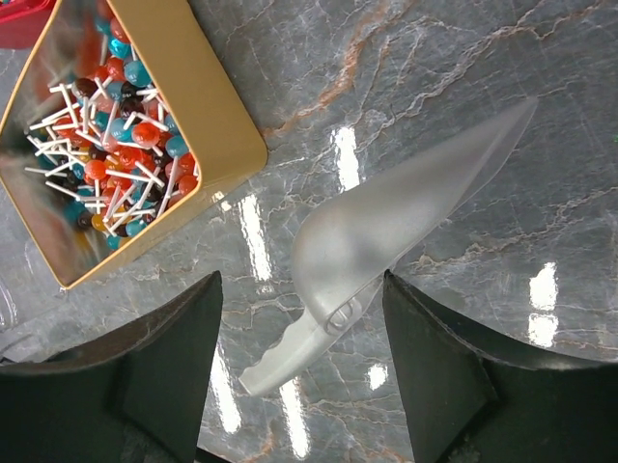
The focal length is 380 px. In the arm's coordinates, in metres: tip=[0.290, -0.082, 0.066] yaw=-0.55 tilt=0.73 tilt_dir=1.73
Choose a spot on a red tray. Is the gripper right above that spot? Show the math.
Red tray: at (24, 18)
Going straight down, the gripper lands at: (359, 240)
Error right in the picture ≈ -0.173 m
Error up in the picture ≈ 0.111 m
Picture right, in the arm's axes = (cos(yaw), sin(yaw)) = (cos(-0.55), sin(-0.55)) = (0.853, -0.523)
Picture up, in the arm's axes = (-sin(yaw), cos(yaw)) = (0.523, 0.853)
Move = error right · picture right + error up · picture up = -0.173 · (0.853, -0.523) + 0.111 · (0.523, 0.853) = (-0.090, 0.185) m
New position = tip + move = (0.290, -0.082) + (-0.090, 0.185) = (0.200, 0.103) m
Distance to move = √((-0.090)² + 0.185²) = 0.206 m
Lined up (within 0.02 m)? 0.206 ≥ 0.02, so no
